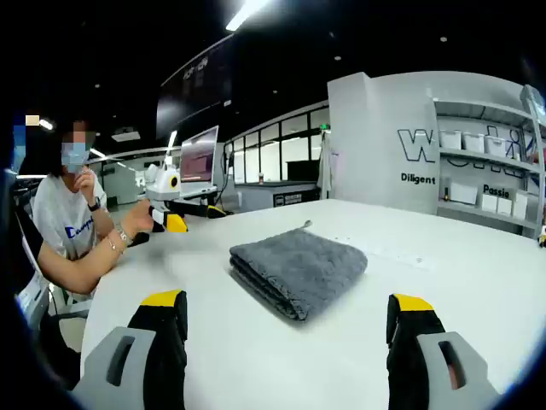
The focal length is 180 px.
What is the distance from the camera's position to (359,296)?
21.5cm

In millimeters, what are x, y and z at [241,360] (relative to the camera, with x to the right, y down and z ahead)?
(-39, 138, 125)

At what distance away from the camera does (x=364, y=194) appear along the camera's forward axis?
7.365 ft

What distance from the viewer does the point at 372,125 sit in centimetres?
197.5

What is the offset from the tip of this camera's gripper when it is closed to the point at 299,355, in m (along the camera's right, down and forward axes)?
(0.005, 0.082, 0.007)

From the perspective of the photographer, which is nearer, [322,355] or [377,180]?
[322,355]

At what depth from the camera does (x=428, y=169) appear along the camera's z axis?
5.377ft

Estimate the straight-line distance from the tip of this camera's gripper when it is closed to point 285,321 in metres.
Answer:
0.085

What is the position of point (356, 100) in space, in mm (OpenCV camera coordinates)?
(1022, -1577, 2016)

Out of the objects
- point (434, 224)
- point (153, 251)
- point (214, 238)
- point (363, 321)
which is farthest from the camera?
point (434, 224)

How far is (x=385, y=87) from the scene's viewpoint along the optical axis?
169.9cm

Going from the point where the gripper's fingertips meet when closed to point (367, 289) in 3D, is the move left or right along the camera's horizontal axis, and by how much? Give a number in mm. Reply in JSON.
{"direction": "right", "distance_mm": 114}

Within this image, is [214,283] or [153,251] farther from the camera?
[153,251]

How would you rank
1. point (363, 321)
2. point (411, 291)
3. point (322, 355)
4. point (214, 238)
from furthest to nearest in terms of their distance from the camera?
point (214, 238) > point (411, 291) > point (363, 321) > point (322, 355)

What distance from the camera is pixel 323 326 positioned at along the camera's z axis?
0.552ft

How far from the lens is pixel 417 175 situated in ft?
5.726

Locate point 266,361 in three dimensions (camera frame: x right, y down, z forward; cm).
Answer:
(-1.5, 13.8, 12.6)

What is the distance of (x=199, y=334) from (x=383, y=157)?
8.020 feet

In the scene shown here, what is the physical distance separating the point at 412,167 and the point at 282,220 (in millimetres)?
2105

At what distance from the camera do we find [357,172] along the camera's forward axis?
2258 mm

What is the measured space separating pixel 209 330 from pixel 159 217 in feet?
0.698

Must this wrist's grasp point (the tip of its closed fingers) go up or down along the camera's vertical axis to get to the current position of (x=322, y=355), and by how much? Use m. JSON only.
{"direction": "down", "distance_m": 0.083}

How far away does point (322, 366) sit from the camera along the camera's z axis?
4.72 inches

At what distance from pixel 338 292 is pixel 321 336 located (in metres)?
0.071

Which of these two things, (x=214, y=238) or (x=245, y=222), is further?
(x=245, y=222)

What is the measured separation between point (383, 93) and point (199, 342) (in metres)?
2.760

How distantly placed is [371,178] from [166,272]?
241.1 cm
